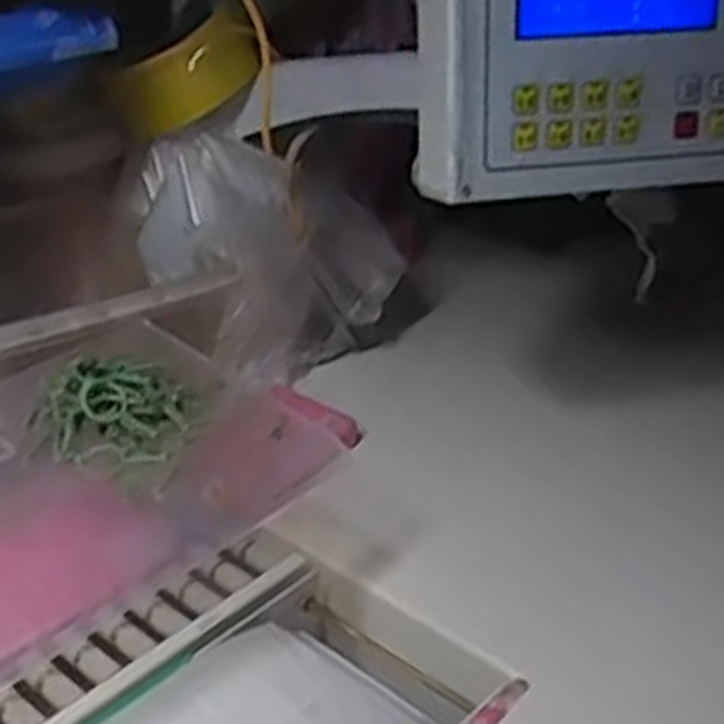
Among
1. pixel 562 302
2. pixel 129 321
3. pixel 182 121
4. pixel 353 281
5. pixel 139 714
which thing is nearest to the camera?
pixel 139 714

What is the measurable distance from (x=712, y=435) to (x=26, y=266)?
0.495 m

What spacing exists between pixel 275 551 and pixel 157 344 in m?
0.138

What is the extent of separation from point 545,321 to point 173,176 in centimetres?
34.7

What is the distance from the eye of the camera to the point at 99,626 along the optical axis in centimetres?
56.0

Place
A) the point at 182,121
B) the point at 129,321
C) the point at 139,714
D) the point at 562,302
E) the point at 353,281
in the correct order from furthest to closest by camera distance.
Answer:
the point at 562,302 > the point at 353,281 > the point at 182,121 > the point at 129,321 > the point at 139,714

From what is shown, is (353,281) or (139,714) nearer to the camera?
(139,714)

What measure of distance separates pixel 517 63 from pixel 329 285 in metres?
0.264

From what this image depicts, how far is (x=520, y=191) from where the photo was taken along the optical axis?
0.554m

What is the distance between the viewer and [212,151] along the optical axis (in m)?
0.702

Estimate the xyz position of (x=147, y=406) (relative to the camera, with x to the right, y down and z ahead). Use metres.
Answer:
(-0.105, 0.022, 0.521)

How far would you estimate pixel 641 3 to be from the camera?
551 millimetres

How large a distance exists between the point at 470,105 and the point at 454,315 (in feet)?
1.183

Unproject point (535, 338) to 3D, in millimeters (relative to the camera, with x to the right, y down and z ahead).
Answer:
(140, -18, 905)

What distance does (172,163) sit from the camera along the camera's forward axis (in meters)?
0.706

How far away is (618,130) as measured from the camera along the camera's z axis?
0.563m

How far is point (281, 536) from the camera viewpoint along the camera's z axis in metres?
0.627

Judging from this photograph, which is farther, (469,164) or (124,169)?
(124,169)

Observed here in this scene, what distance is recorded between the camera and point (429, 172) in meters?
0.560

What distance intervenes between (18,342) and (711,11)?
38.3 cm

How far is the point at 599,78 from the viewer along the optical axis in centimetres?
54.5

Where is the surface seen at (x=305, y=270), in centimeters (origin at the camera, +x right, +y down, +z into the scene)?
(-4.0, -6.2, 75.5)

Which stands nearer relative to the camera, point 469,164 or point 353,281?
point 469,164
